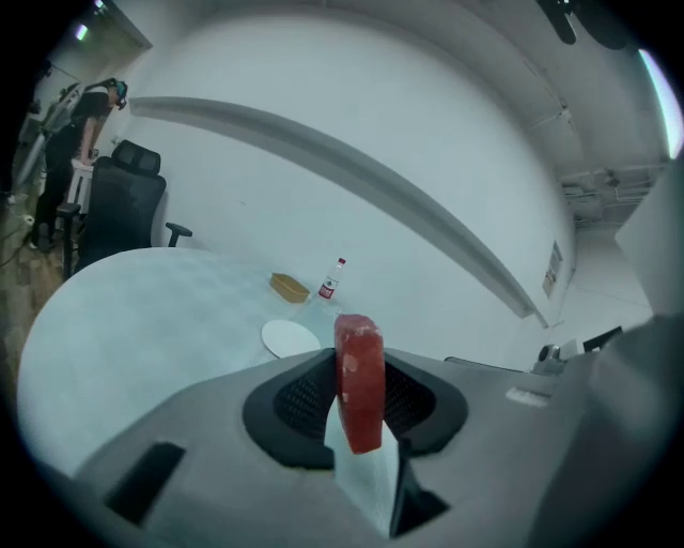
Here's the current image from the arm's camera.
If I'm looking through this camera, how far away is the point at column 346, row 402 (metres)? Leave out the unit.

0.076

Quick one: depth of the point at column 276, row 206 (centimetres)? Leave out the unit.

87.0

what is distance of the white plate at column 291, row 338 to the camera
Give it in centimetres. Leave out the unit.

39.0

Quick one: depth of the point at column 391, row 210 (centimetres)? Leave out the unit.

92.3

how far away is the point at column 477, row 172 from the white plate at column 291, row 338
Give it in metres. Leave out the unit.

1.345

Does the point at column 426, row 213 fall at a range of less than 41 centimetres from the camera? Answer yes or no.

No

